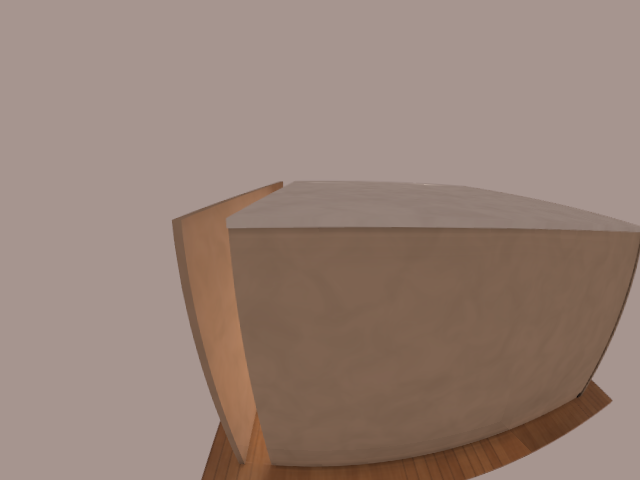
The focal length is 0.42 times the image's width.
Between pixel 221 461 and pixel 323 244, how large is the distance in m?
2.796

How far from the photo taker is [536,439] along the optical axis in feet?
6.343

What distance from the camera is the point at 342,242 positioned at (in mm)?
1560

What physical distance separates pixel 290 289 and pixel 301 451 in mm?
1891

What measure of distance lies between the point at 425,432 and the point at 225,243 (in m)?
2.736

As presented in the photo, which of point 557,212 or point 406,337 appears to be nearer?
point 406,337

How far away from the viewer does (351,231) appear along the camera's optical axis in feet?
5.066

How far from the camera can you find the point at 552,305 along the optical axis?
1.747 metres

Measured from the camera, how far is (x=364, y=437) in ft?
6.765

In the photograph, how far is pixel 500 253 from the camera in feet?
5.250

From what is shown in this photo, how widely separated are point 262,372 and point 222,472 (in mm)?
1694

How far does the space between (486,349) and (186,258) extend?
239.5 cm

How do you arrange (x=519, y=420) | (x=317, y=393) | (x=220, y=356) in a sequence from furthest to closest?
(x=519, y=420) > (x=220, y=356) > (x=317, y=393)

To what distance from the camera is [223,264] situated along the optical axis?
2262 millimetres

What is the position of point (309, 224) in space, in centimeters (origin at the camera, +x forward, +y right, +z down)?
(149.9, -5.9, -8.7)

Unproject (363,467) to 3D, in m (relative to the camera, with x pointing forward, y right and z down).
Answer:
(2.176, 0.478, 2.501)

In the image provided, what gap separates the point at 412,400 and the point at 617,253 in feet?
9.260

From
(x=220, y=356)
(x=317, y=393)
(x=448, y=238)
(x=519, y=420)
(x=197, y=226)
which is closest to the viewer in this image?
(x=448, y=238)

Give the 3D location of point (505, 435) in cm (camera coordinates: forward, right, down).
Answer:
(218.4, 236.7, 249.5)

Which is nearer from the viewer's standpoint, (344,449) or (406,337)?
(406,337)

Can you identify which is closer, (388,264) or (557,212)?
(388,264)

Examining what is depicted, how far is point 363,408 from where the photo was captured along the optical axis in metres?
1.937

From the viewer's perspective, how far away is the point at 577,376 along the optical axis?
210.9 cm
